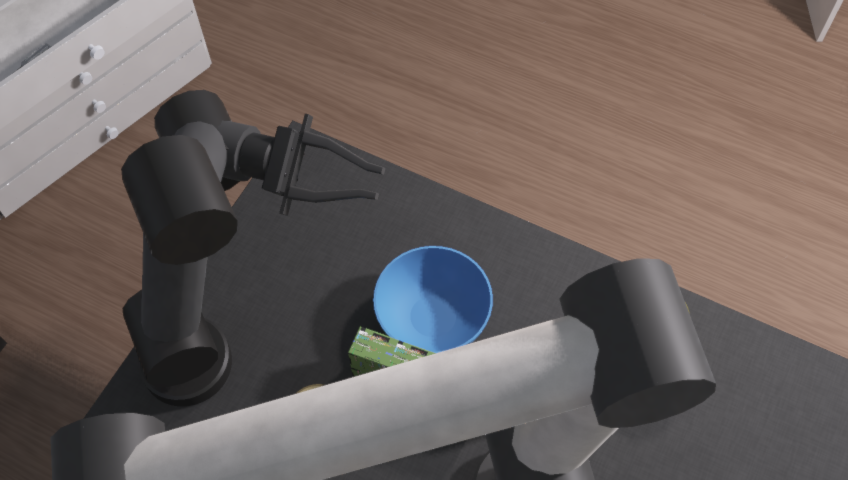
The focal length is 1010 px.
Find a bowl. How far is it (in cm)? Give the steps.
Location: (433, 298)
Edge pixels: (379, 278), (489, 316)
Apparent span = sqrt((489 - 379)^2 + (316 - 278)^2) = 116 px
Physical span ≈ 16.4 cm
Distance from the camera = focal length * physical span / apparent span = 1010 * 16.4 / 116 = 142.8 cm
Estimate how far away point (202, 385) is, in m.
1.37
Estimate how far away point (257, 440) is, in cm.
91.4
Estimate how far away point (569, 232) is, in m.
2.25
